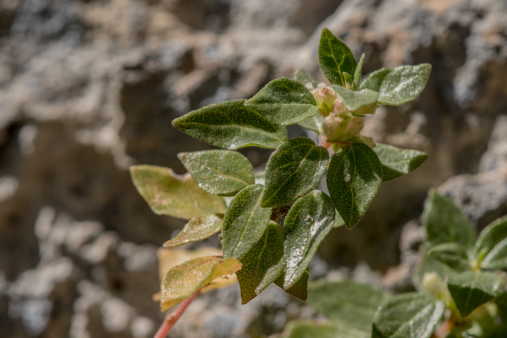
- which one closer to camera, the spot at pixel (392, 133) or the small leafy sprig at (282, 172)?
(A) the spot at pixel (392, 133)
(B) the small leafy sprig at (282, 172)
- (B)
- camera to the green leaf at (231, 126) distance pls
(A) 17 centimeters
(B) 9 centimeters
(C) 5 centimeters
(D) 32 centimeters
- (B)
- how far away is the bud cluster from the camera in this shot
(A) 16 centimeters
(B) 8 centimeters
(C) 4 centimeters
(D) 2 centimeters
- (B)
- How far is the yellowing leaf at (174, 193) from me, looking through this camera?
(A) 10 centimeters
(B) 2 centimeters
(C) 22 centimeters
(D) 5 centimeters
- (A)
